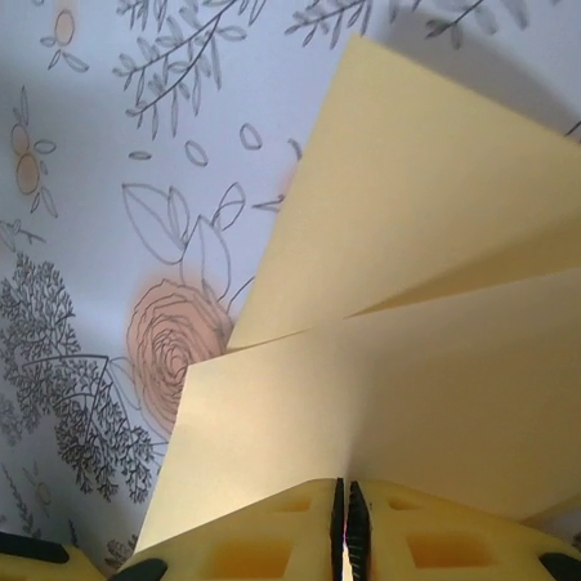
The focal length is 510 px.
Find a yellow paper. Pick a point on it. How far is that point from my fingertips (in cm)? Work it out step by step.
Where the fingertips would meet: pixel (352, 500), depth ≈ 9.3 cm
Yellow paper: pixel (427, 193), depth ≈ 7.9 cm
Forward = object depth - fingertip depth = 7.9 - 9.3 = -1.4 cm
Right of the fingertips ≈ 1.2 cm
Down from the fingertips ≈ -5.4 cm
Distance = √(forward² + right² + down²) = √((-1.4)² + 1.2² + (-5.4)²) = 5.7 cm
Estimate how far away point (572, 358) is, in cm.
7.0
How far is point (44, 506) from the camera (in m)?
0.166
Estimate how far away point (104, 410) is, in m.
0.138
